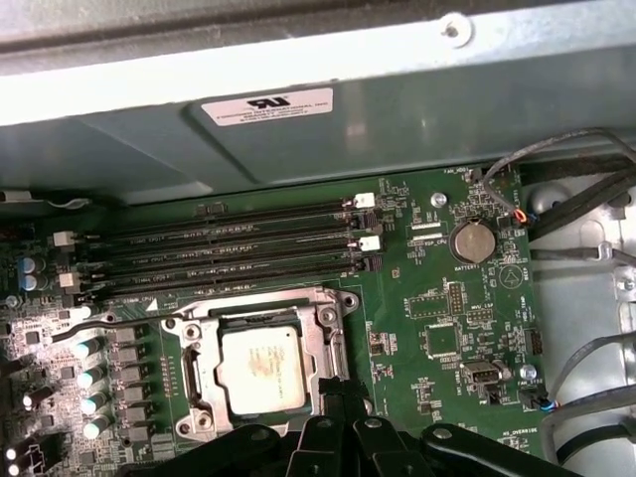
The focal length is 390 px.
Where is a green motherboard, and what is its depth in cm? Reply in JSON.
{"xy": [417, 249], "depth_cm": 20.4}
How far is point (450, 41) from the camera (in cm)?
5.5
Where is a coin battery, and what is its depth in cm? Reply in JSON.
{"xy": [474, 241], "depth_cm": 19.7}
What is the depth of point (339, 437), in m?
0.099
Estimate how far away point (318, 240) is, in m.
0.201
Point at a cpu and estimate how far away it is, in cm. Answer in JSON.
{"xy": [263, 369], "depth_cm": 19.7}
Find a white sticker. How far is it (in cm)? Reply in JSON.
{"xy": [266, 105], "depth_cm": 9.3}
